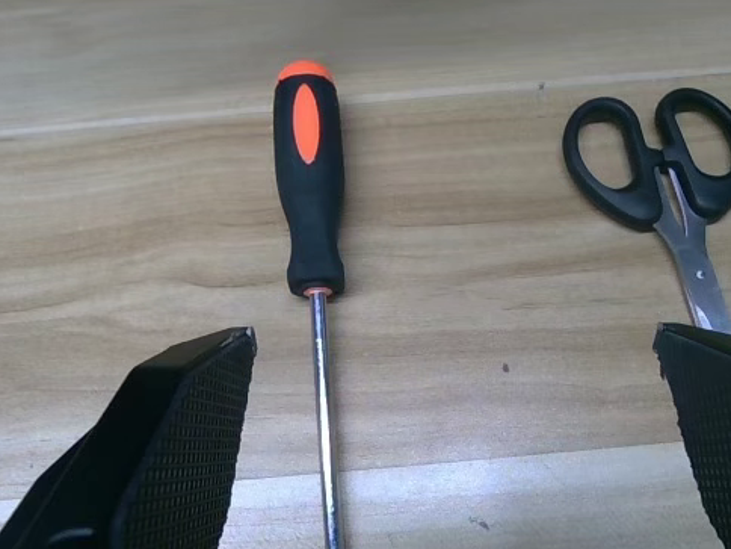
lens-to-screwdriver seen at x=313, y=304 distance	200mm
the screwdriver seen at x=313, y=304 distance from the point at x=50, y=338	94mm
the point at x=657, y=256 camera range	202mm
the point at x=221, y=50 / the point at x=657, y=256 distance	195mm
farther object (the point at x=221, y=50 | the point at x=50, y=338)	The point at x=221, y=50
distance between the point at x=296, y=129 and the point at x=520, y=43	104mm
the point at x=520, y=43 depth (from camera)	245mm
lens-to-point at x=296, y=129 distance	213mm
